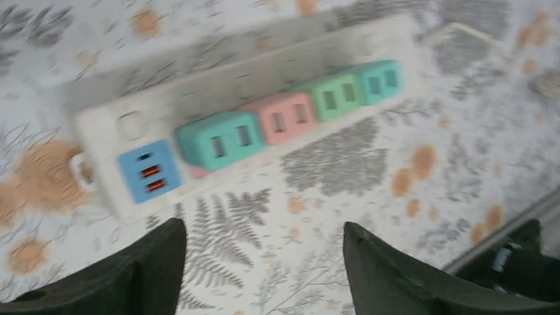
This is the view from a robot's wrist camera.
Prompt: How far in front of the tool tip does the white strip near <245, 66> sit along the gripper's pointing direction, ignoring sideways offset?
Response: 15.0 cm

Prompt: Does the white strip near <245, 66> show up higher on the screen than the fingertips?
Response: yes

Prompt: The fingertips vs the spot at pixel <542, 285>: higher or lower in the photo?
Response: higher

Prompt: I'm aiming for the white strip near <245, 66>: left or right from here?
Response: left

